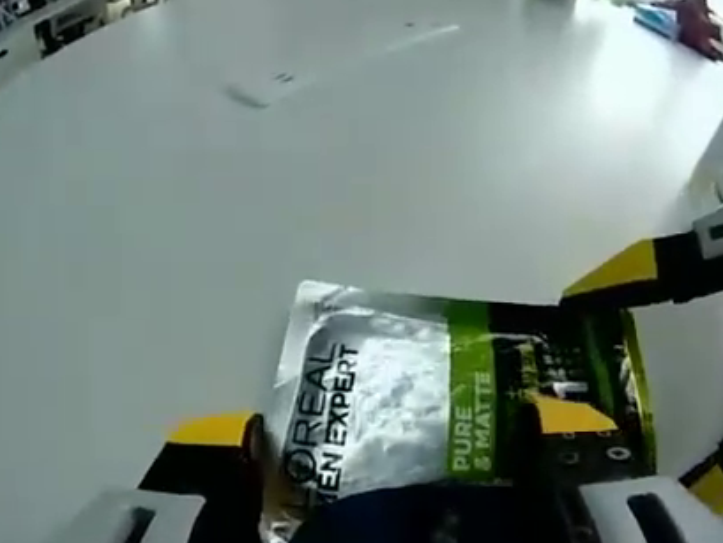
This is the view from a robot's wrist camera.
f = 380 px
the surface at [352, 264] depth from viewpoint: 16.9 cm
distance to the surface at [684, 374] minus distance to the surface at [274, 526]: 3.0 cm
camera depth of the surface at [481, 128]: 23.8 cm
